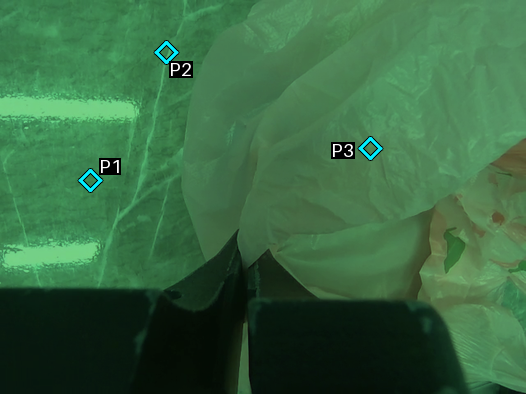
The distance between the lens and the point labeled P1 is 216 mm.
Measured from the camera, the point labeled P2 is 220 mm away.
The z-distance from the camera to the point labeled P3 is 160 mm.
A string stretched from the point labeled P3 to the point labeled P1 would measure 179 mm.
